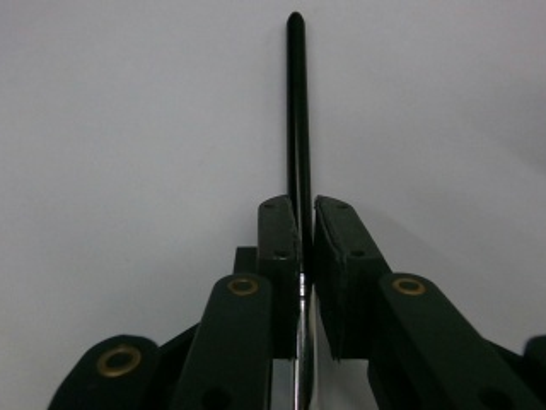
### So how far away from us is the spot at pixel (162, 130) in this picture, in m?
Approximately 0.127 metres.

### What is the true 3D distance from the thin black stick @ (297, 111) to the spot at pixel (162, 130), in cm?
4.7 centimetres

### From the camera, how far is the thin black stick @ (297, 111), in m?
Around 0.127 metres.

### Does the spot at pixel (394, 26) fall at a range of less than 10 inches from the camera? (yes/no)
Yes

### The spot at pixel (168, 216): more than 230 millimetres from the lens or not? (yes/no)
No

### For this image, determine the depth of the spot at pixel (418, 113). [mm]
That's 131 millimetres.

